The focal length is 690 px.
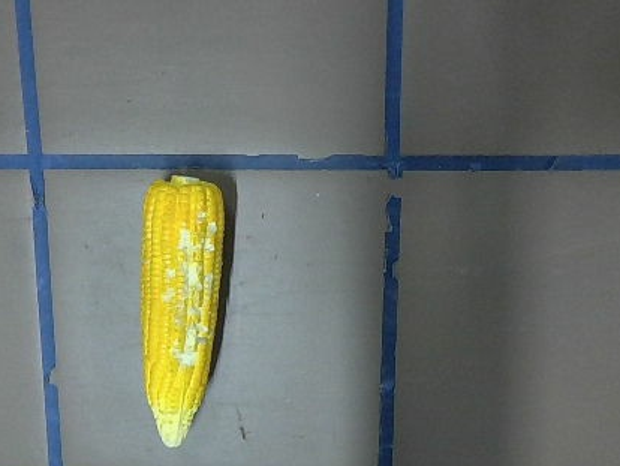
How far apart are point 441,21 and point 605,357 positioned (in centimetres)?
25.3

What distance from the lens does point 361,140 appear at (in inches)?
17.93

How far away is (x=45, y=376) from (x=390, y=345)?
9.73 inches

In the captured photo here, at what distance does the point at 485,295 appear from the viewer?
474 millimetres

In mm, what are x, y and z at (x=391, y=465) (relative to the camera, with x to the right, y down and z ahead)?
(59, 167, 500)

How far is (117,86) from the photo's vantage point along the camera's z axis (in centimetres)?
45.1

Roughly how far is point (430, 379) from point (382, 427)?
0.049 meters

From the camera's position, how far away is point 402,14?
439 mm

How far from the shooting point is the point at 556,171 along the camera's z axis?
1.500 ft

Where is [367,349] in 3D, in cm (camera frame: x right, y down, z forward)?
(4.0, 8.1, 48.3)

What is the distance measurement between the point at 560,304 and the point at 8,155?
15.23 inches

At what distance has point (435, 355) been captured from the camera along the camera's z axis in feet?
1.586

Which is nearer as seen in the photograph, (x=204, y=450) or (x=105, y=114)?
(x=105, y=114)

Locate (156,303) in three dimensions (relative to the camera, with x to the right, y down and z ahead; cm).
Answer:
(-9.7, 4.5, 43.6)

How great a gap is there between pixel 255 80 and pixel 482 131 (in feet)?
0.496

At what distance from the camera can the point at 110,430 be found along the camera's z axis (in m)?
0.500

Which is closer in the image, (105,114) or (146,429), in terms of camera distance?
(105,114)

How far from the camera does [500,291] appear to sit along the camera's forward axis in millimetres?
474

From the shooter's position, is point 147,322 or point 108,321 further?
point 108,321

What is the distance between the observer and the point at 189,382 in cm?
45.0

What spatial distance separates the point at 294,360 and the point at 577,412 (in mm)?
202
